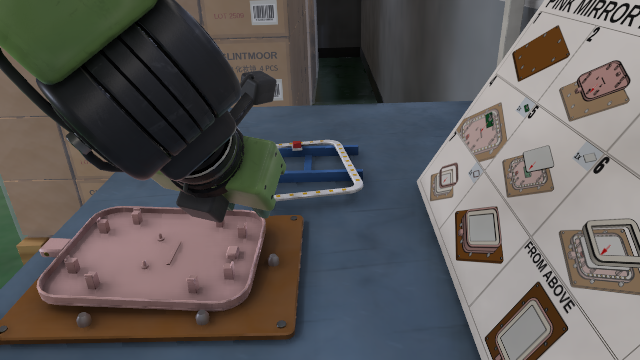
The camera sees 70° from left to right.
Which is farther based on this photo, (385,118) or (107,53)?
(385,118)

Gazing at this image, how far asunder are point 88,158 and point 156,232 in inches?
10.46

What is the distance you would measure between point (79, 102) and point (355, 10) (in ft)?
18.368

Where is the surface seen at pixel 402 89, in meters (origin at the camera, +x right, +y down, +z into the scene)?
(0.467, -0.513, 2.598)

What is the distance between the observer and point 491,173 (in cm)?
49.2

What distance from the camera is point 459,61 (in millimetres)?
1469

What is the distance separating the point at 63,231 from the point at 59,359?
0.775 ft

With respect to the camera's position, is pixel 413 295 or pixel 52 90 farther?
pixel 413 295

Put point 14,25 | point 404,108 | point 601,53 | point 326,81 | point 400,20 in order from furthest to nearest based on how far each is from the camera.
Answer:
point 326,81 > point 400,20 > point 404,108 > point 601,53 > point 14,25

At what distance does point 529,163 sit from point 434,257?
0.479 ft

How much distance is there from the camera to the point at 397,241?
1.784 ft

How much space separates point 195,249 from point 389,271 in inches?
8.43

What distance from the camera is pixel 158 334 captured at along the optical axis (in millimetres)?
408

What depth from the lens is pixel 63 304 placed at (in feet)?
1.427

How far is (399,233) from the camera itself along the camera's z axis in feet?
1.835

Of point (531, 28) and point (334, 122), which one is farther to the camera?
point (334, 122)

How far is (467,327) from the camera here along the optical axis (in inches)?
16.33

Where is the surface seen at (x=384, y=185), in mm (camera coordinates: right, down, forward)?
(95, 8, 678)

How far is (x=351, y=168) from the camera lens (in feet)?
2.257

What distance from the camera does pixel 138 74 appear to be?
0.243m

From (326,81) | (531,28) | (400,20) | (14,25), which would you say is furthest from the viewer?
(326,81)

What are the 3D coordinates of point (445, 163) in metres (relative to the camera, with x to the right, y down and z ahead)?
(0.167, -0.022, 0.610)

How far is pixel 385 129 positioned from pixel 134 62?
69.4 cm
